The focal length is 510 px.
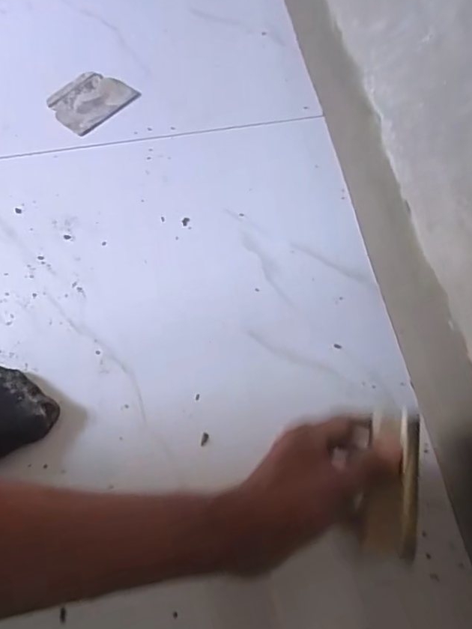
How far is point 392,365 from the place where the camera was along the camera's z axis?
53.1 centimetres

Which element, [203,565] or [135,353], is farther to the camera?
[135,353]

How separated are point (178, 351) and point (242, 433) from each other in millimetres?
112

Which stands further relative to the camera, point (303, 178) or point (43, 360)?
point (303, 178)

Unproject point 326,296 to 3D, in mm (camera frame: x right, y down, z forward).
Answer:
(101, -20, 571)

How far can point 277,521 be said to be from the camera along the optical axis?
352 mm

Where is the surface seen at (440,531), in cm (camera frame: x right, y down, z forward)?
(17.8, 18.8, 46.1)

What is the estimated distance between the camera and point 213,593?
0.435 meters

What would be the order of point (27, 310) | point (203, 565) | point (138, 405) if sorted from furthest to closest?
point (27, 310), point (138, 405), point (203, 565)

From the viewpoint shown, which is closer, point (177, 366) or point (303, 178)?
point (177, 366)

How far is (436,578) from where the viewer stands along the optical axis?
44.3 centimetres

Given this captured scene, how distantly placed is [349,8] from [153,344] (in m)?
0.433

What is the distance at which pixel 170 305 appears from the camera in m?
0.571

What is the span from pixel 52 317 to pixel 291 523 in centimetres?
34.7

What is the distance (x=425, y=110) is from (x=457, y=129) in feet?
0.182

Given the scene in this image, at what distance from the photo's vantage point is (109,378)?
52.8 centimetres

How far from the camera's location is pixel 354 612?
1.416 ft

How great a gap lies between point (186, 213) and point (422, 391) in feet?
1.106

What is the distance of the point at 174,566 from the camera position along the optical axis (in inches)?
12.99

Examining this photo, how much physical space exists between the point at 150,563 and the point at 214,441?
181mm

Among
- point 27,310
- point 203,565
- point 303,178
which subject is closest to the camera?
point 203,565

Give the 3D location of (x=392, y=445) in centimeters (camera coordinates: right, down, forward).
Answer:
(11.7, 9.7, 38.9)

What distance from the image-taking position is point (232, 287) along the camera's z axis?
0.576 meters
